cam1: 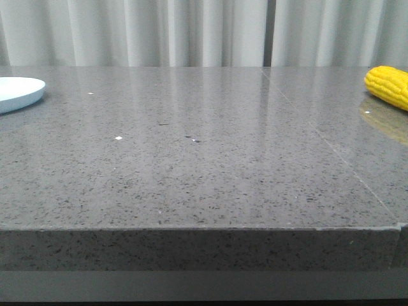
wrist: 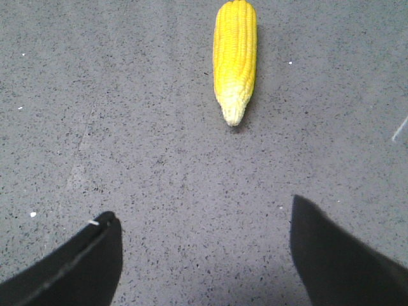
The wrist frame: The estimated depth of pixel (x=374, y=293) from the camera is 65 mm.
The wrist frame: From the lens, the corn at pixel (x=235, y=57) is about 332 mm away.
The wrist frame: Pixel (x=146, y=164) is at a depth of 308 mm.
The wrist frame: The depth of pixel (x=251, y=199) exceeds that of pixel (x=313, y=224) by 191 mm.
